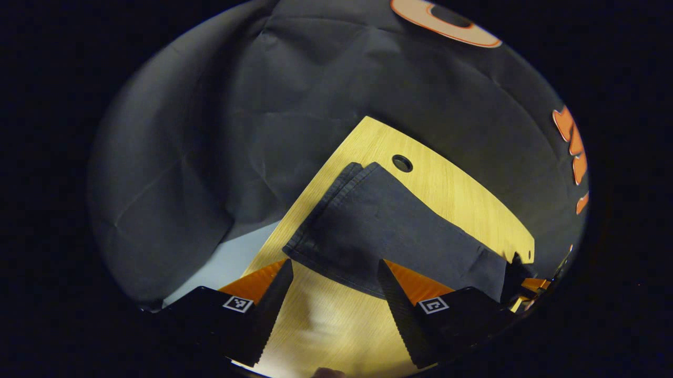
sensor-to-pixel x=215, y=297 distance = 0.062 m
